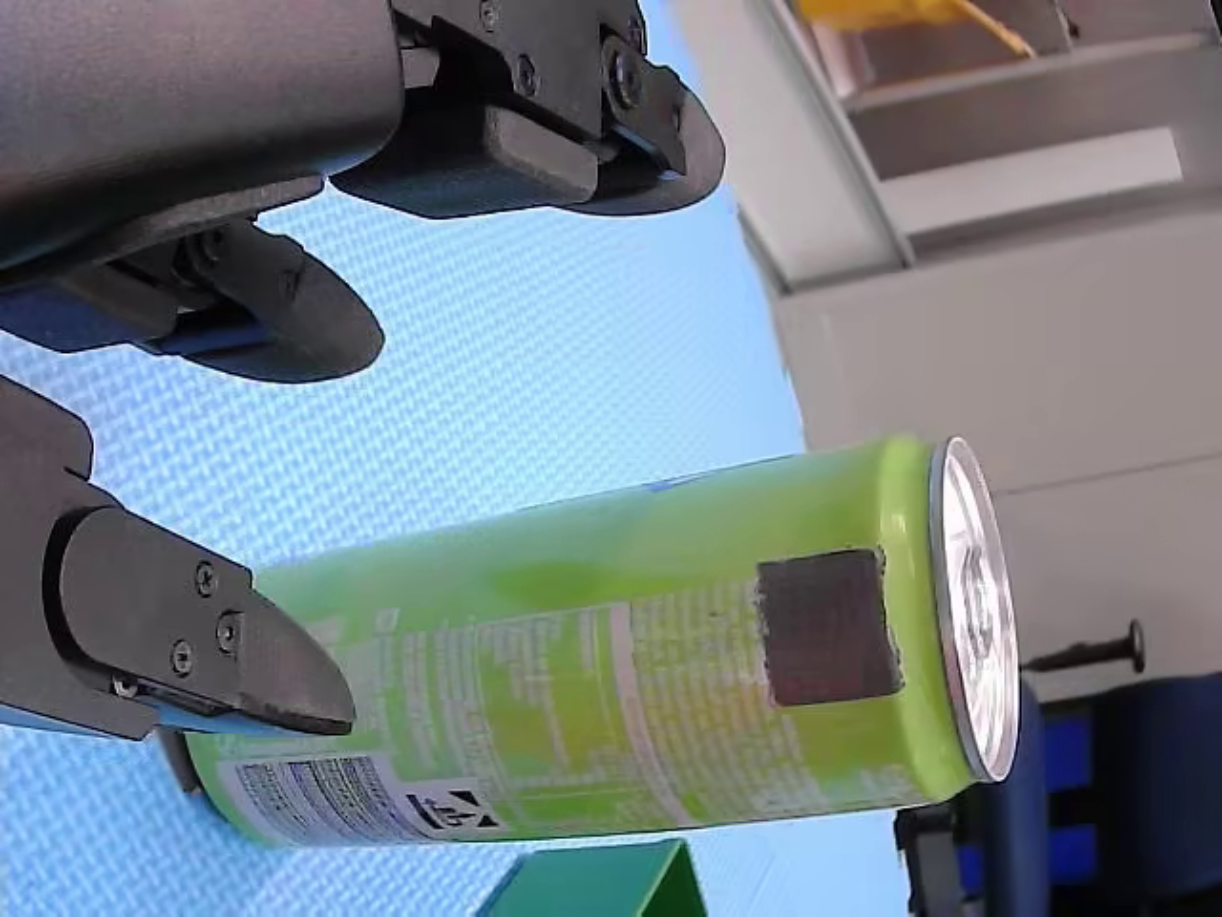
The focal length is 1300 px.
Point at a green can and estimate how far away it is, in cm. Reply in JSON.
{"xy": [631, 660], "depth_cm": 17.8}
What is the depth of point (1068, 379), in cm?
222.8
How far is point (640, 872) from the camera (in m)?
0.298
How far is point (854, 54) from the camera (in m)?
2.297
